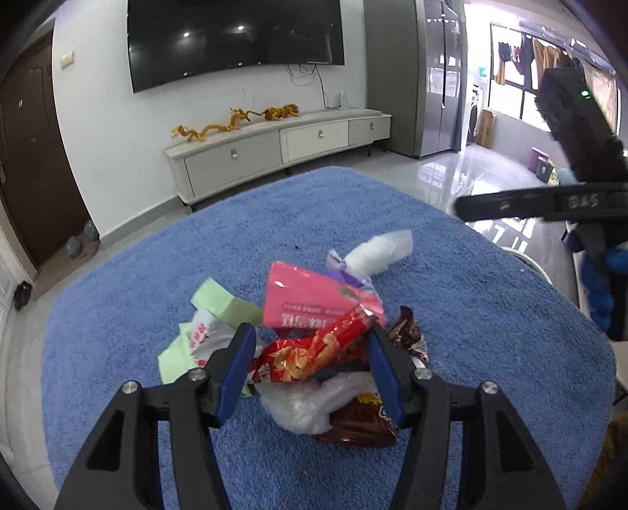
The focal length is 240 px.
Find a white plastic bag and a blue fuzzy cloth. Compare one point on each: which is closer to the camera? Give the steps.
White plastic bag: at (369, 259), depth ≈ 19.5 cm
Blue fuzzy cloth: at (491, 319), depth ≈ 17.1 cm
Compare the depths: 17.1 < 19.5
Answer: blue fuzzy cloth
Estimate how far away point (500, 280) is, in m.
0.203
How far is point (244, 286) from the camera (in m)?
0.220
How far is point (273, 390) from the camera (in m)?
0.116
